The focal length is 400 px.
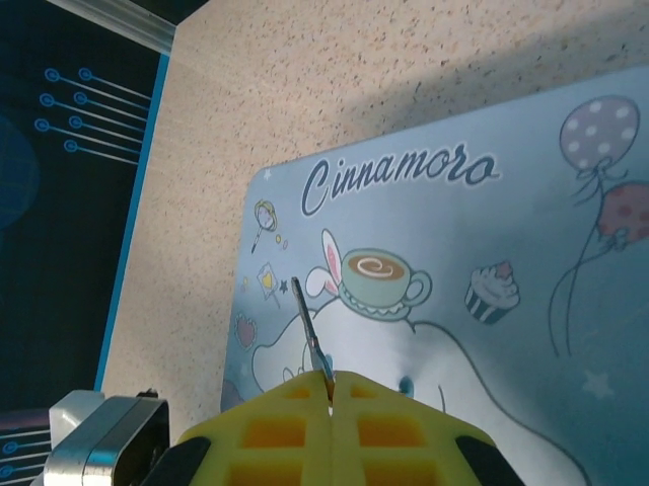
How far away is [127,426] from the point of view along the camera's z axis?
0.463ft

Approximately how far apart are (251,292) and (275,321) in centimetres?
2.3

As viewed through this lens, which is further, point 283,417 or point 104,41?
point 104,41

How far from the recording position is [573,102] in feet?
0.306

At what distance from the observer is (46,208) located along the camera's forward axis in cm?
58.4

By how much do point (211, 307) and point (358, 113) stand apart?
22.2 centimetres

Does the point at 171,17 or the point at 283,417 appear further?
the point at 171,17

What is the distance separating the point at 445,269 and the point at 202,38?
1.688ft

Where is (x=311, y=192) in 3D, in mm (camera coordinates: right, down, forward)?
(-6, -22, 161)

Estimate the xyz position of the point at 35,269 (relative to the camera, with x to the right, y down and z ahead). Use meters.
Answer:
(-0.432, 0.034, 0.585)

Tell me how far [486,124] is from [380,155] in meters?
0.037

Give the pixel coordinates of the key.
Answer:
(306, 322)

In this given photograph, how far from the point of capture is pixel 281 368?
159 mm

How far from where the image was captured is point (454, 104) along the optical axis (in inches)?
8.16

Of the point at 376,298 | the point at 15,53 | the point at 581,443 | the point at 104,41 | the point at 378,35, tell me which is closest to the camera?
the point at 581,443

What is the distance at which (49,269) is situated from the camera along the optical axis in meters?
0.596

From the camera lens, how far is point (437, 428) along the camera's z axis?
66mm

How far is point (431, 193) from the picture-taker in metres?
0.119
